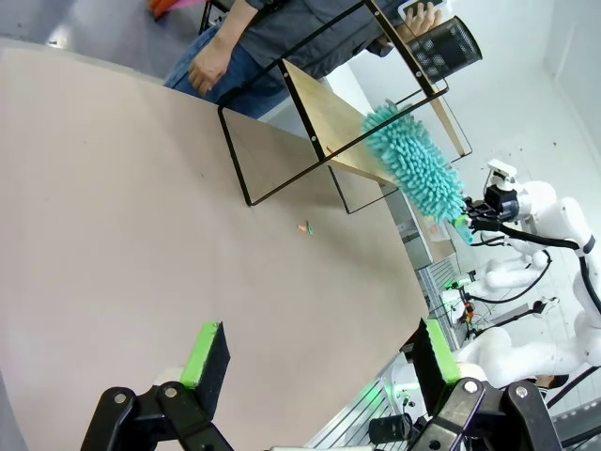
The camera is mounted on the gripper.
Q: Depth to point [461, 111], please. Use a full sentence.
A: From the viewpoint of this photo, point [461, 111] is 260.8 centimetres away.
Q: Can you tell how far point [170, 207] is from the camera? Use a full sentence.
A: The depth of point [170, 207] is 44.2 centimetres.
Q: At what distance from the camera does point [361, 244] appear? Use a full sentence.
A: From the look of it, point [361, 244] is 95.0 centimetres from the camera.
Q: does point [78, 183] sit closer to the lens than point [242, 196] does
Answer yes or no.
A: Yes.
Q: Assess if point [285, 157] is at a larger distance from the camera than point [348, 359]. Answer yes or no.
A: Yes.
